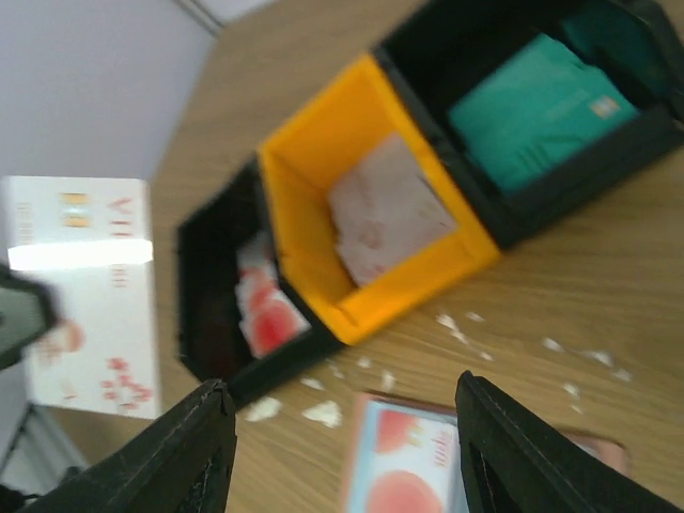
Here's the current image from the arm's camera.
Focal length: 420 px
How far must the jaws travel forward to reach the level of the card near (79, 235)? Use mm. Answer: 60 millimeters
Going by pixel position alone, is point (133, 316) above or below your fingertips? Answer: Above
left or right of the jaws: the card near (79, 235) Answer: Left
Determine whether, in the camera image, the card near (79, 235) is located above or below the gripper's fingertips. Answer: Above
